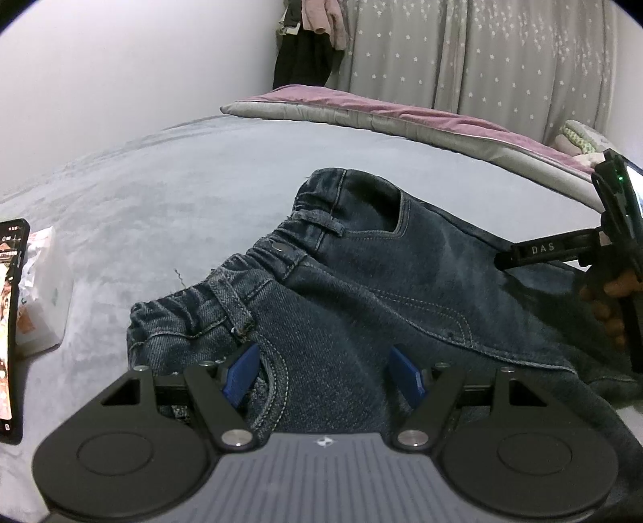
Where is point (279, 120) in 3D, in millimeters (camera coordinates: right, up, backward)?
(-149, 534, -911)

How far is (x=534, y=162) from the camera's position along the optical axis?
665 millimetres

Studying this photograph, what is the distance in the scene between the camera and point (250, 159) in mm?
495

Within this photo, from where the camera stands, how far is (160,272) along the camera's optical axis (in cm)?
22.6

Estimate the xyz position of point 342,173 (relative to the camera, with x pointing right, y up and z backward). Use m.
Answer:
(0.018, 0.101, -0.278)

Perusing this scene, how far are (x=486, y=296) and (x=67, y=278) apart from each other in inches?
14.67

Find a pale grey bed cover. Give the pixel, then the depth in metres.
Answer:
(181, 193), 0.360 metres

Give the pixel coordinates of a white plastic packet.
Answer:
(44, 290)

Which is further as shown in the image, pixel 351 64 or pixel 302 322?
pixel 351 64

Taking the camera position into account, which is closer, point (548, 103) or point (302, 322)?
point (302, 322)

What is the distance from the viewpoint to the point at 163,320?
0.444 ft

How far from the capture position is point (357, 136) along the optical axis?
75.3 cm

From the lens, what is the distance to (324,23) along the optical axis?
1.556 m

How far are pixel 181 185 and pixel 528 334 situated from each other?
449mm

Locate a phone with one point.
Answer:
(10, 334)

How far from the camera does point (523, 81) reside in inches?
56.41

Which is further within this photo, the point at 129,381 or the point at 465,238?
the point at 465,238

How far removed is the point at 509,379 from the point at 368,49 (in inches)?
95.38

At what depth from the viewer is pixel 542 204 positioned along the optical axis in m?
0.511

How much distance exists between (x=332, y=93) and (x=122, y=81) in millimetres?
1009
